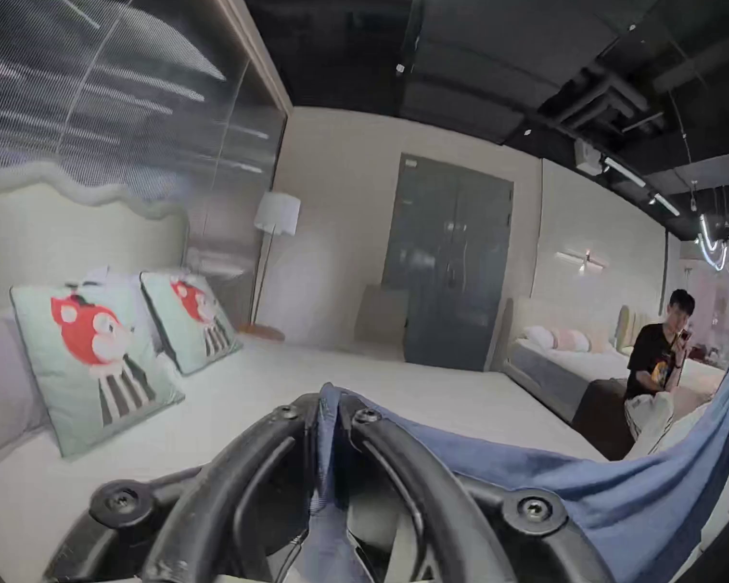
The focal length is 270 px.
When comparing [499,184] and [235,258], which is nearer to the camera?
[235,258]

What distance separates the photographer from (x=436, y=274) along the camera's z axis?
2.98 meters

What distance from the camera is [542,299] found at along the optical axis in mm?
3037

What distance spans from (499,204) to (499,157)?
60.6 centimetres

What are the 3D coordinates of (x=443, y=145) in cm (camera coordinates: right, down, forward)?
(96.6, -169.0, 283.9)

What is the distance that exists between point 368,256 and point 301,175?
1.18 metres

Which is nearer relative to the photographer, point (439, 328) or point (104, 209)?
point (104, 209)

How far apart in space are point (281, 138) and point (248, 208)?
108.9 cm

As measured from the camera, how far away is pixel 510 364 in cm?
273.1

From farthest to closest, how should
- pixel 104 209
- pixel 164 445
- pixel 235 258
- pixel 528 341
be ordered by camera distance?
pixel 528 341 → pixel 235 258 → pixel 104 209 → pixel 164 445

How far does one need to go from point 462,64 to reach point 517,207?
183.7 centimetres

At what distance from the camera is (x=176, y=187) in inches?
47.78

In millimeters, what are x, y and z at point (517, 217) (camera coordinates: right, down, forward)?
(1880, -877, 2945)

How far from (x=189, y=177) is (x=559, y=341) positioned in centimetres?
358.1

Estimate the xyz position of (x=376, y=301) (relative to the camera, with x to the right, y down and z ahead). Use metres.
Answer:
(0.091, 0.078, 2.147)

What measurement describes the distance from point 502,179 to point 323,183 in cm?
214.7

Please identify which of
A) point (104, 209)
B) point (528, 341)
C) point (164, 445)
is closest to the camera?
point (164, 445)

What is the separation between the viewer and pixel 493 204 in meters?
2.92

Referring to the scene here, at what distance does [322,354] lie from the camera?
4.409 feet

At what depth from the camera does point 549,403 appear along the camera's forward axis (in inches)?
74.98

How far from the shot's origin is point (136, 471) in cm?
33.6

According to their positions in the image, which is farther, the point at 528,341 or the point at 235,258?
the point at 528,341

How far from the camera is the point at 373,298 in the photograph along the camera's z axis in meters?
2.16
